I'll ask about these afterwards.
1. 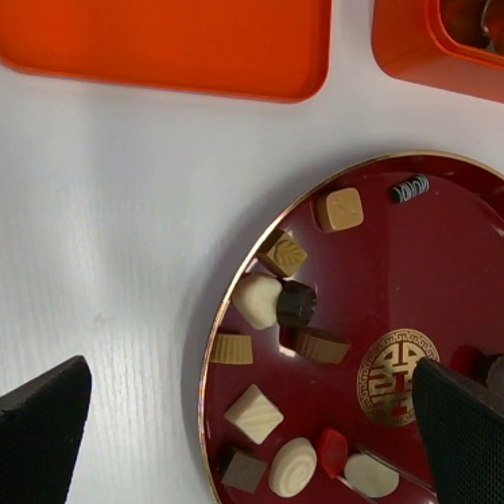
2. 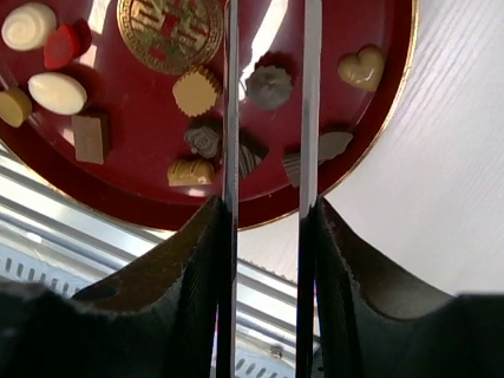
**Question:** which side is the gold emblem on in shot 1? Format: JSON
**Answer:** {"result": "right"}

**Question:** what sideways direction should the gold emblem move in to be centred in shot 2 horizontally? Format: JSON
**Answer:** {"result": "right"}

